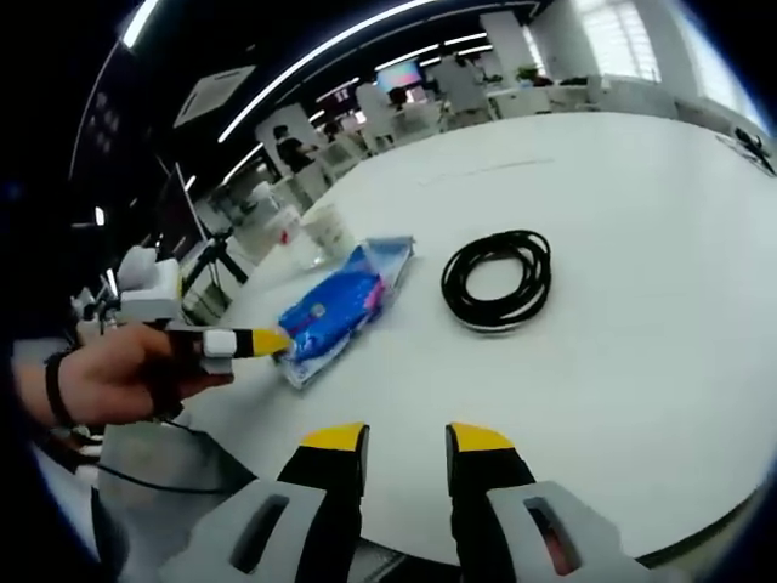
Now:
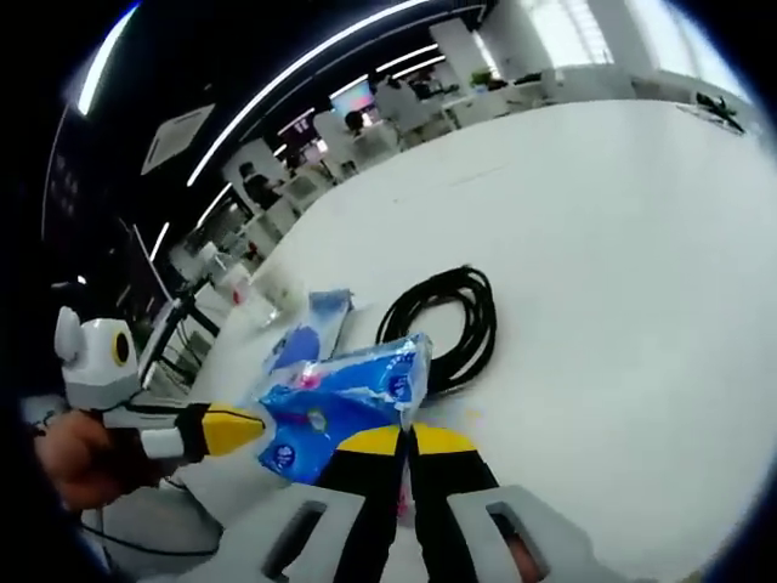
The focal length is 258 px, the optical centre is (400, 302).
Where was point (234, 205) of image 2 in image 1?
[263, 166]
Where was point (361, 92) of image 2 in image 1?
[406, 69]
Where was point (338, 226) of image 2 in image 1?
[385, 189]
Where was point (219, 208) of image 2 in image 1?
[247, 166]
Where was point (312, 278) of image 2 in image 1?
[361, 230]
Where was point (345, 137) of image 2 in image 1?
[386, 111]
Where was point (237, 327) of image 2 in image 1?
[276, 269]
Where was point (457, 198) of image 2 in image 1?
[508, 178]
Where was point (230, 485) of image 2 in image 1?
[254, 421]
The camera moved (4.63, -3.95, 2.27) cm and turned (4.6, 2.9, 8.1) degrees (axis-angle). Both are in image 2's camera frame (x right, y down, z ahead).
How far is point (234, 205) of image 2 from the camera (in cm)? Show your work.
Same point in image 1: (263, 166)
Lens distortion: too large to triangulate
Depth ≈ 409.1 cm
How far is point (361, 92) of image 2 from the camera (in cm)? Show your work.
Same point in image 1: (406, 69)
Lens distortion: too large to triangulate
Depth ≈ 243.8 cm
